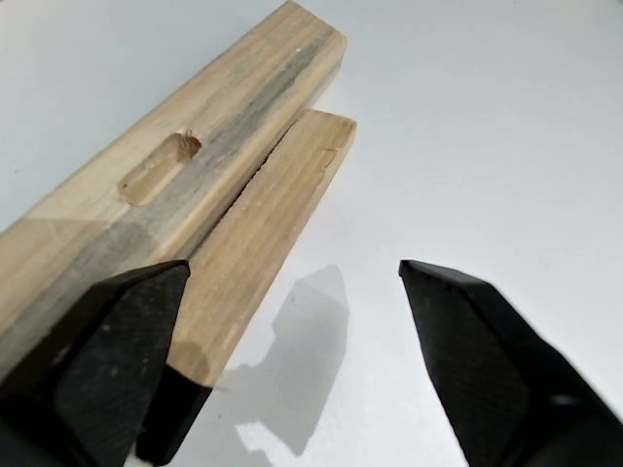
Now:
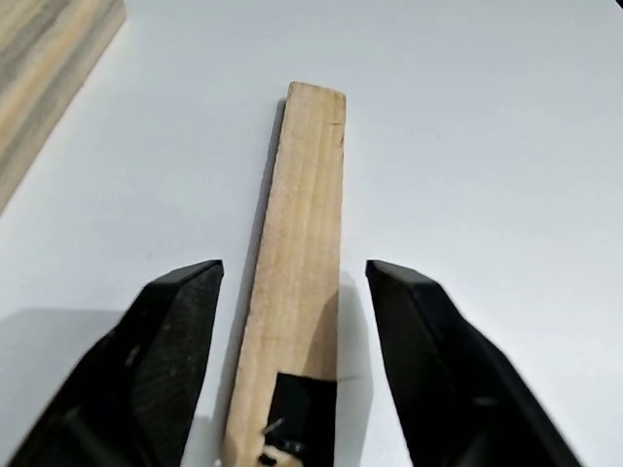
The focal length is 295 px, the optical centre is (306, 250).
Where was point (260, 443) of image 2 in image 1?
out of view
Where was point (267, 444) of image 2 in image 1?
out of view
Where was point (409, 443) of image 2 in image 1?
on the gripper
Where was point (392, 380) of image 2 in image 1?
on the gripper
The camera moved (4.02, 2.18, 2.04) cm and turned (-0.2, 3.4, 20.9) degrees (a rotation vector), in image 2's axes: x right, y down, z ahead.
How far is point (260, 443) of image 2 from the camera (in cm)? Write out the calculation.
In image 1: out of view, so can't triangulate
Estimated depth ≈ 7.9 cm
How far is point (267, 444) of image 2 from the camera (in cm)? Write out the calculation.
In image 1: out of view, so can't triangulate
Estimated depth ≈ 7.9 cm
